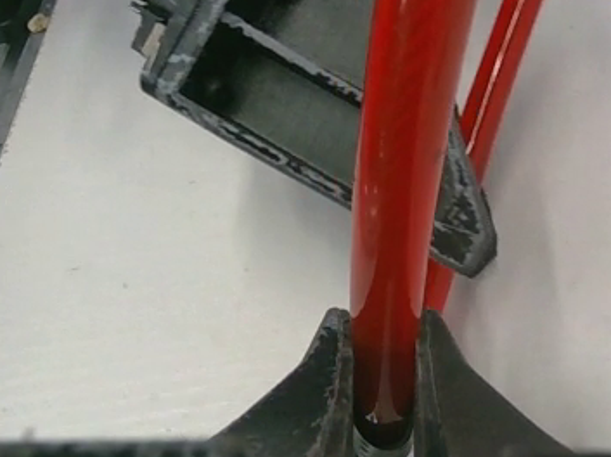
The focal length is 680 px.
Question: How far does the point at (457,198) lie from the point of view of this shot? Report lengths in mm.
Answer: Close to 172 millimetres.

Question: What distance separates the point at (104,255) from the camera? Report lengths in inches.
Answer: Looks like 9.8 inches.

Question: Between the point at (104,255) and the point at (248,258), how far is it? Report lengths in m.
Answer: Just about 0.053 metres.

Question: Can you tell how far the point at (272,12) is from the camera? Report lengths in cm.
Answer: The depth is 16.7 centimetres.

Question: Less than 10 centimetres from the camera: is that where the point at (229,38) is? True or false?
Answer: False.

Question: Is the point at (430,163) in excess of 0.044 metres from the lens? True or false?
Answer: True.

